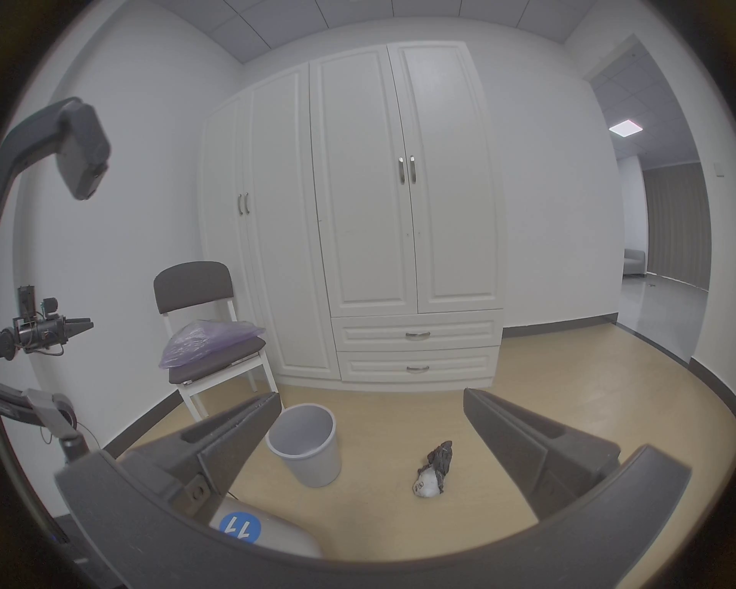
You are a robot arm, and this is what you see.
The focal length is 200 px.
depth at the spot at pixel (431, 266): 79.1 cm
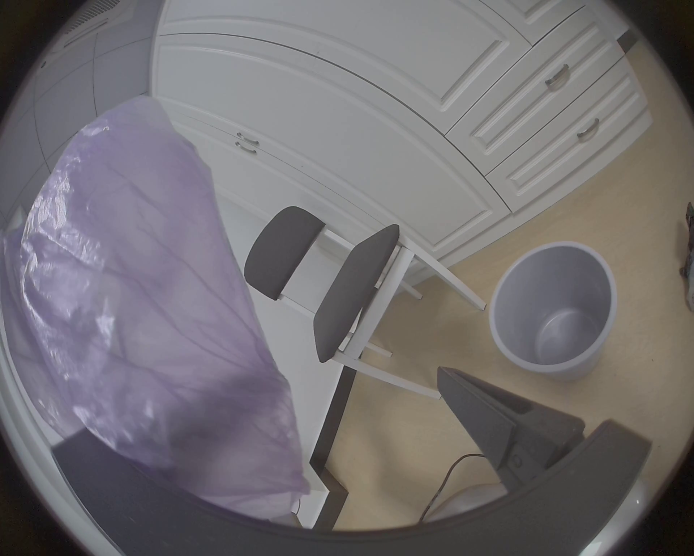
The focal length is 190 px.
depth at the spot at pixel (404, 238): 46.8 cm
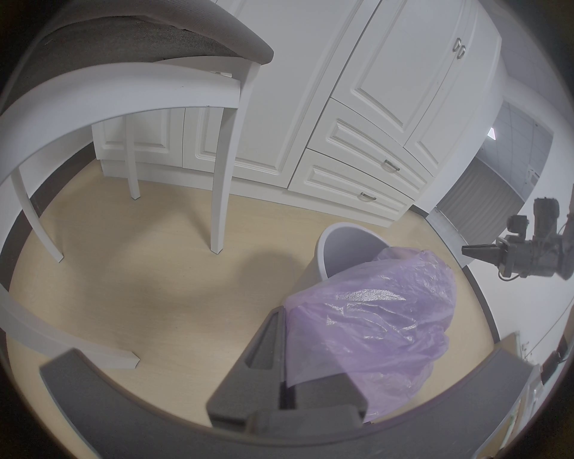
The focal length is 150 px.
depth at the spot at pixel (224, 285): 35.1 cm
